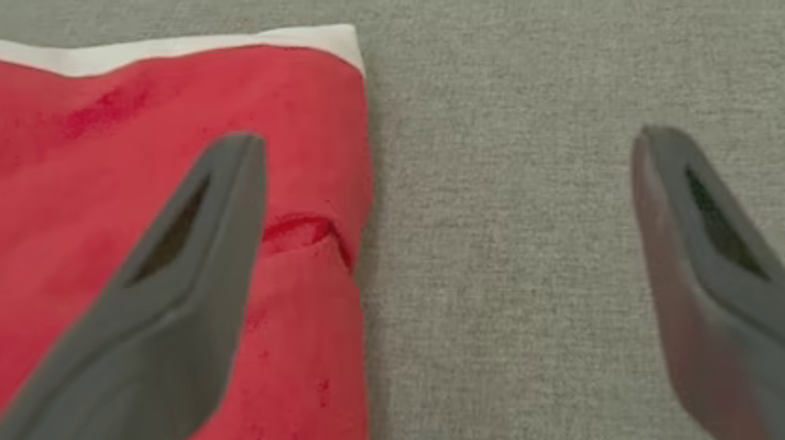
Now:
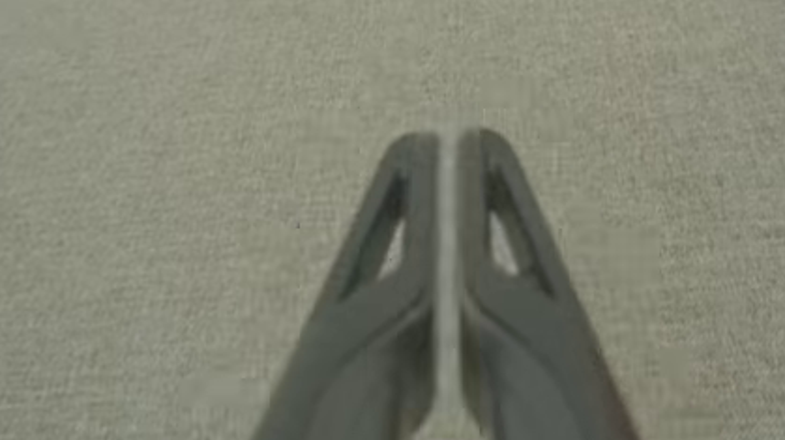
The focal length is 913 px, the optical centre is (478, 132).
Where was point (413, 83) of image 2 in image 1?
[531, 273]
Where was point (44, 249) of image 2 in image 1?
out of view
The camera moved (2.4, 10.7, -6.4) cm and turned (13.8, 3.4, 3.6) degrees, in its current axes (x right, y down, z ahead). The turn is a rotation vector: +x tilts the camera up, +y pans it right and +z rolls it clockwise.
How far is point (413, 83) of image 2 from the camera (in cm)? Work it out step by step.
Same point in image 1: (531, 273)
Lens distortion: small
Corrected for the turn = (531, 273) rotated by (-13.8, -3.4, -3.6) degrees = (495, 509)
Disparity in y = 509 − 83 = 426 px
Pixels from centre = 509 − 132 = 377 px
Depth = (focal length × move down − pixels from centre × move ahead) ÷ disparity = (913 × 10.7 − 377 × (-6.4)) ÷ 426 = (9769.1 − (-2412.8)) ÷ 426 = 12181.9 ÷ 426 = 28.6 cm
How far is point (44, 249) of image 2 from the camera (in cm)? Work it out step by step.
Same point in image 1: out of view, so can't triangulate
Estimated depth ≈ 25.4 cm
